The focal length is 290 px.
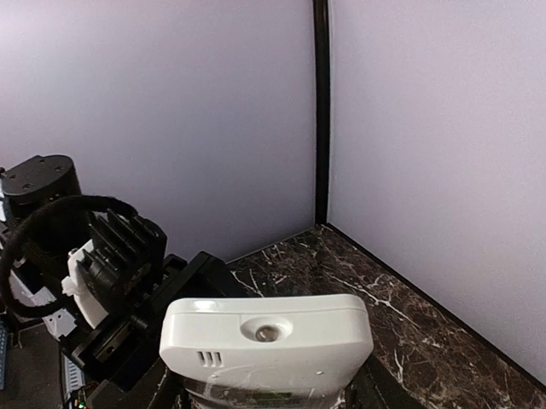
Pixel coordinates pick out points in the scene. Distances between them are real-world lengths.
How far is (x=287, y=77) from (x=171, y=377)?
756mm

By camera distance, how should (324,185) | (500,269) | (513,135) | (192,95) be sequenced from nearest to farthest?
(513,135), (500,269), (192,95), (324,185)

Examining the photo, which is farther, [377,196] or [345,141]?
[345,141]

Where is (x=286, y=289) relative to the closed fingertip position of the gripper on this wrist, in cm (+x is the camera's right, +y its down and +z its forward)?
(5.2, 15.7, 61.3)

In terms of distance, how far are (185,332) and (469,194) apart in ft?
1.999

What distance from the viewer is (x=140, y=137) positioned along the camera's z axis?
58.6 centimetres

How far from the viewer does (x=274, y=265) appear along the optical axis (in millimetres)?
788

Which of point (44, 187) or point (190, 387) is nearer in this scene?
point (190, 387)

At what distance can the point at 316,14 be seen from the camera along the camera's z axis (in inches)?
25.85

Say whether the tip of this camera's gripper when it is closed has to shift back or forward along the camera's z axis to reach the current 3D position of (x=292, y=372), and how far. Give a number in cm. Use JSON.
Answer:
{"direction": "back", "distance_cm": 2.4}

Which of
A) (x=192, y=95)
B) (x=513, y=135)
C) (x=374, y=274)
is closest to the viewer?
(x=513, y=135)

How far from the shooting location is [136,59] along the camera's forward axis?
50.7 centimetres

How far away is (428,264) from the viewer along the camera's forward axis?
0.632 metres

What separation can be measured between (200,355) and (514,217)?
59.5 centimetres

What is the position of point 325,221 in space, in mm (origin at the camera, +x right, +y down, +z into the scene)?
(205, 57, 979)

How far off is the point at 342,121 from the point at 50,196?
75.3cm

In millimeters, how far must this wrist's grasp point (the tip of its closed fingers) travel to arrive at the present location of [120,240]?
68

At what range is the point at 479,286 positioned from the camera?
0.505m

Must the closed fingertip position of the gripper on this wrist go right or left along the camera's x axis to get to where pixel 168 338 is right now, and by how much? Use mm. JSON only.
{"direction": "left", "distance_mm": 24}

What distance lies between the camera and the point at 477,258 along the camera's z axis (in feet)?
1.653

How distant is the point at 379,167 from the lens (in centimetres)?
70.3

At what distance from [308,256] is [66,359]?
69.4 cm

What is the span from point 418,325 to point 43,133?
90.8 centimetres

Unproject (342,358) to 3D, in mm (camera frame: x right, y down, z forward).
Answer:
(20, 40, 68)

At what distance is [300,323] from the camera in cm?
6.8

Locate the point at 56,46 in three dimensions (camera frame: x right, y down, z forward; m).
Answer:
(-0.402, -0.307, 0.407)
